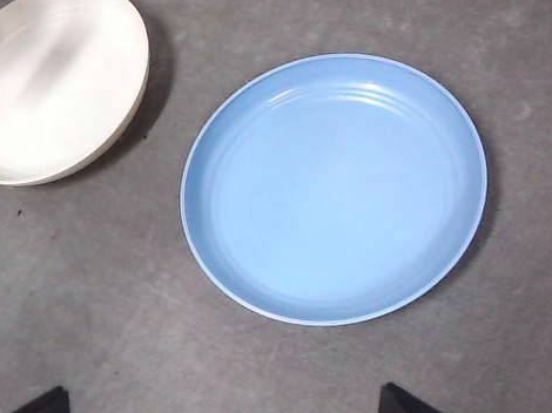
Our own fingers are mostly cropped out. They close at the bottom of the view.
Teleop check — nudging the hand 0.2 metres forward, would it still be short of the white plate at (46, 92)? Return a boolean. true
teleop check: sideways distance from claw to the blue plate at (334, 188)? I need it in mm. right: 77 millimetres
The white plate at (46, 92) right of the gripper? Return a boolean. false
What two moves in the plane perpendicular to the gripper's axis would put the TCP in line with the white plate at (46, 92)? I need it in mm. left: 158 millimetres / up: 53 millimetres
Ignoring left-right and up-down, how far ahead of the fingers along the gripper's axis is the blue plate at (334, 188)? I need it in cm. 26.4 centimetres
